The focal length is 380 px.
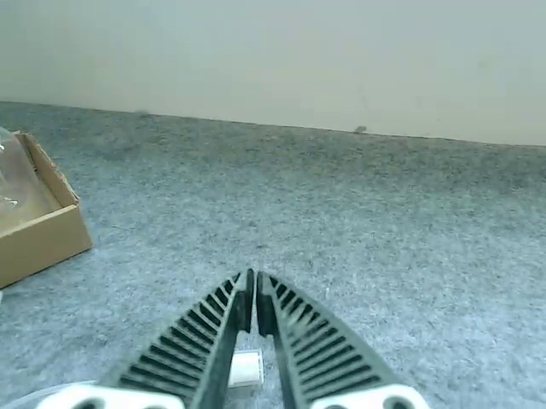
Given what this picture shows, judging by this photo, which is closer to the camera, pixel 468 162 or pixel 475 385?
pixel 475 385

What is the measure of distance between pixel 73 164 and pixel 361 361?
0.376m

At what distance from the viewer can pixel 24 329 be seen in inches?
9.19

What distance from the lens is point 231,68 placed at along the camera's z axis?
1.374ft

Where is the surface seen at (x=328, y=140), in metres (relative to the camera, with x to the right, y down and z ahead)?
(0.048, -0.070, 0.412)

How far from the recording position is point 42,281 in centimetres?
26.3

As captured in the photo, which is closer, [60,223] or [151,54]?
[60,223]

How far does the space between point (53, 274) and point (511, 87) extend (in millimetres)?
425

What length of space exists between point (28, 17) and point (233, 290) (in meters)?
0.473

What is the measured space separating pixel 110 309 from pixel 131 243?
6.1cm

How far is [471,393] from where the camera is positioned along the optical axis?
0.202 metres

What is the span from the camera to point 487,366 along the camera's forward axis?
0.213m

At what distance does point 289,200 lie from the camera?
0.335 metres

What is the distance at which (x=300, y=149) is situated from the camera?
40.1 cm

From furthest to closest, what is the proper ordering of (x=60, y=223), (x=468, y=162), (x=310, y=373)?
1. (x=468, y=162)
2. (x=60, y=223)
3. (x=310, y=373)

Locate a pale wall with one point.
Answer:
[341, 60]

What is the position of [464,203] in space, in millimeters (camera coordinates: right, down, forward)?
(153, -2, 325)

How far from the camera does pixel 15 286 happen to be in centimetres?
25.9
